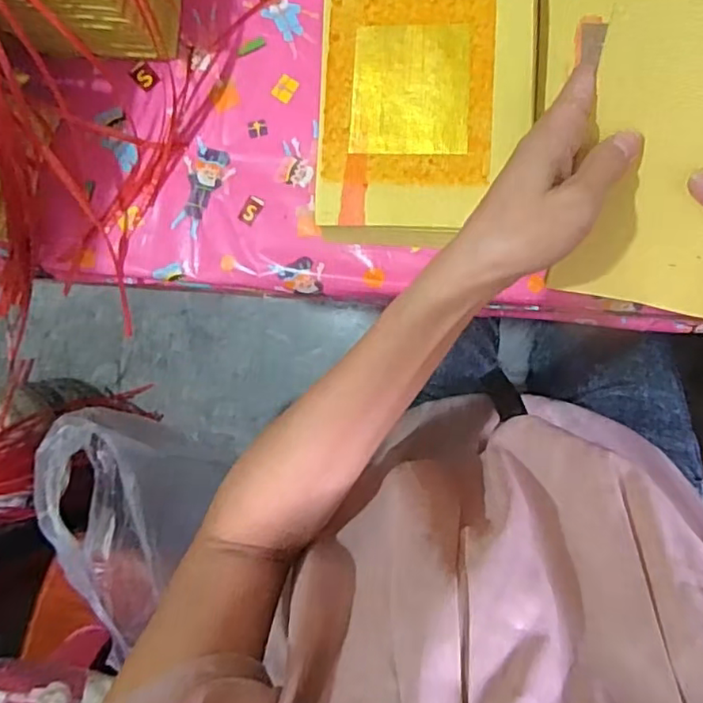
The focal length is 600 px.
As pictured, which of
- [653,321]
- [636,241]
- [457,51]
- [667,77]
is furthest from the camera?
[653,321]

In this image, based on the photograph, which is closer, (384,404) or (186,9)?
(384,404)

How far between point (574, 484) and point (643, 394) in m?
0.286

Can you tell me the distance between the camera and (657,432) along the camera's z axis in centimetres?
56.0

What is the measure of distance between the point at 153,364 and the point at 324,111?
3.449 ft

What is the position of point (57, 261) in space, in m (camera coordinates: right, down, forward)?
(-0.243, -0.081, 0.538)

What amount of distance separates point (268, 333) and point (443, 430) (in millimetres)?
857

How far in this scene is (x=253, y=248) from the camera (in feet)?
1.647

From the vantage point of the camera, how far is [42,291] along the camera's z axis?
1.437 meters

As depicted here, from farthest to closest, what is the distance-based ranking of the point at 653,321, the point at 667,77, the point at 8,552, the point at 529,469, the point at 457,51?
the point at 8,552
the point at 653,321
the point at 457,51
the point at 529,469
the point at 667,77

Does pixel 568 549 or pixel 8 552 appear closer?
pixel 568 549

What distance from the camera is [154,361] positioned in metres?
1.395

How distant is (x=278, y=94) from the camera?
1.612 ft

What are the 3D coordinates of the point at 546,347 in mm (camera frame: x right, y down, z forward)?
(217, -7, 646)

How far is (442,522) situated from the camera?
1.081 ft

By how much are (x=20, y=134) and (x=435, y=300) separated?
1.166 ft

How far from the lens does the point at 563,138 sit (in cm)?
27.0

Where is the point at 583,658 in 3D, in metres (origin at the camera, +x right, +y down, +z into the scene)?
(0.097, 0.124, 0.260)

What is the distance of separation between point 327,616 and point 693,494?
34.9cm

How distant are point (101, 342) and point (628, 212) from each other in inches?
51.13

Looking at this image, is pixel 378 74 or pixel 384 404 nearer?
pixel 384 404

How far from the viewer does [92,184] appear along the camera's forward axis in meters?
0.532

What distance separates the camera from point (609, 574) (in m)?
0.287
